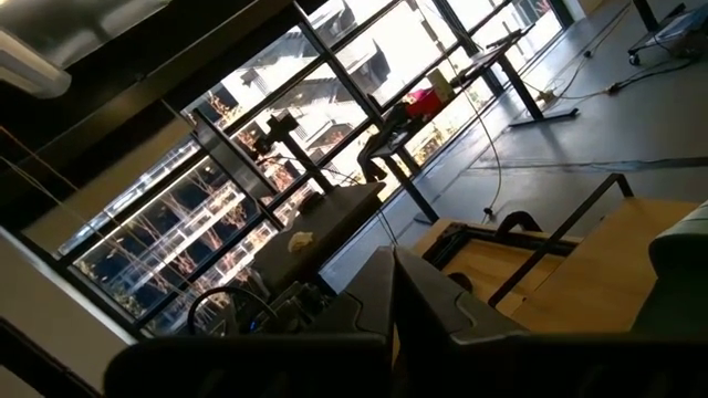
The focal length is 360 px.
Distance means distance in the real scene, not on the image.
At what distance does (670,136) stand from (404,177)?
1725 mm

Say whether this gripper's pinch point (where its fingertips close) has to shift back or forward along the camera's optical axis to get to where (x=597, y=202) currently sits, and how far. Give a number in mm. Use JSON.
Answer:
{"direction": "forward", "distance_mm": 329}

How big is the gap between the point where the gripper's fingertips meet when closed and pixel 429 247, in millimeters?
798

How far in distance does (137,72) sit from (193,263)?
1758mm

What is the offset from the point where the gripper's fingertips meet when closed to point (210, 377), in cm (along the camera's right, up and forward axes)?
(-2.6, 0.0, -7.3)

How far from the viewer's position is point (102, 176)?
9.843 feet

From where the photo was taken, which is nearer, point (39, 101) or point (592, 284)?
point (592, 284)

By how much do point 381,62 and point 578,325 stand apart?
13.070 feet

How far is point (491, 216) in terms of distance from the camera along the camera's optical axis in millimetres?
2548

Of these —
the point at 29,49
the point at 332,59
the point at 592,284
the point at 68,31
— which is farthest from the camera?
the point at 332,59

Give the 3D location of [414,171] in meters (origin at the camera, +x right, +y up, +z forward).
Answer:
(0.558, 0.285, 3.768)

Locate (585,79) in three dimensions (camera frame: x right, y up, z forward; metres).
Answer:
(2.127, 1.138, 3.365)

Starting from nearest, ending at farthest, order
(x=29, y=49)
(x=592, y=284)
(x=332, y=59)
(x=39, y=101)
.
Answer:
(x=592, y=284)
(x=29, y=49)
(x=39, y=101)
(x=332, y=59)

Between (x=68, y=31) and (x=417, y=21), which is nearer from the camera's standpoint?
(x=68, y=31)

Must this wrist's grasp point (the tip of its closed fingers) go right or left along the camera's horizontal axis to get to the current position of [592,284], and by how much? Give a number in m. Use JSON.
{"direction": "right", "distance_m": 0.207}

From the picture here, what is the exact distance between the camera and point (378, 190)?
1.154 metres

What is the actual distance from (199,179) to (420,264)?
3.576m

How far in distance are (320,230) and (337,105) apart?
288.8cm

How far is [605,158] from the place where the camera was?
7.332ft

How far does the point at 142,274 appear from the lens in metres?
3.189

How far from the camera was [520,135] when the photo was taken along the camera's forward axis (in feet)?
10.956

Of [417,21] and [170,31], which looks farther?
[417,21]

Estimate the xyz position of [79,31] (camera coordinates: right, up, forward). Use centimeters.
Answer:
(-202.1, 120.1, 254.0)

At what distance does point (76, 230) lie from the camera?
293.2cm

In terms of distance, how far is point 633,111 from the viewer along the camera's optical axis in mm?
2459

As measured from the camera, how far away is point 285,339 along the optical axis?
36mm

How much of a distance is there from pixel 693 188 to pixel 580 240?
1610mm
